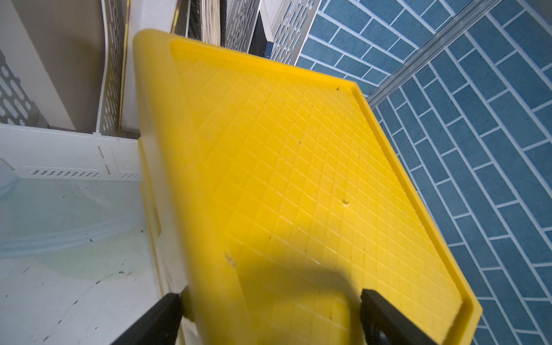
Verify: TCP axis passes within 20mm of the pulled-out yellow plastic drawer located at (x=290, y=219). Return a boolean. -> false
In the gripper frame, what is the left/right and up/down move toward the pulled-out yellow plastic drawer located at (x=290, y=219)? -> 1.0cm to the right and 3.2cm up
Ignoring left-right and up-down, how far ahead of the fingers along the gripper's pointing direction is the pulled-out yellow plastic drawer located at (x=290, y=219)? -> 1.4cm
